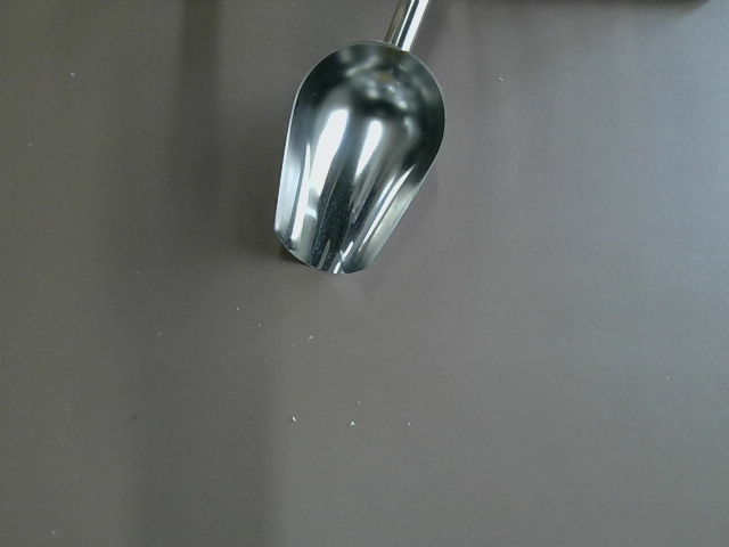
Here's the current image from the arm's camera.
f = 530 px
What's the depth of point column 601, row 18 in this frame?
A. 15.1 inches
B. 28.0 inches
A

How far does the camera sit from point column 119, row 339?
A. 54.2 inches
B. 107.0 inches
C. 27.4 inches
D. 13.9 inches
D

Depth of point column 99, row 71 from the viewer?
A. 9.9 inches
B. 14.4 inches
B

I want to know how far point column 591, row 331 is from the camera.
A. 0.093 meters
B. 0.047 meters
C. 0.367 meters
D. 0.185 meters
C

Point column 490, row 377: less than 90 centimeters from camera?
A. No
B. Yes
B

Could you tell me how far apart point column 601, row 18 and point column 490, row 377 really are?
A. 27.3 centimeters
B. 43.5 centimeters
A

